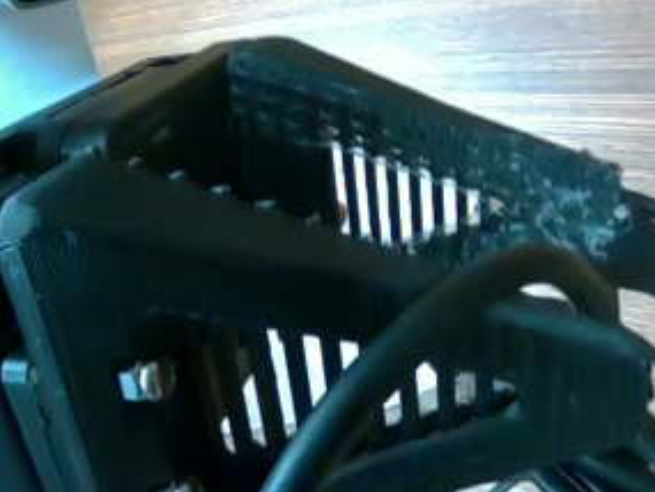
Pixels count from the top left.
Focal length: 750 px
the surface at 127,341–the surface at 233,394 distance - 0.023 metres
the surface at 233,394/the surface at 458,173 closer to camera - The surface at 233,394
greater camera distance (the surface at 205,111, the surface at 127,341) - The surface at 205,111
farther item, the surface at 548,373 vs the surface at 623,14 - The surface at 623,14
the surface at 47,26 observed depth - 0.123 metres
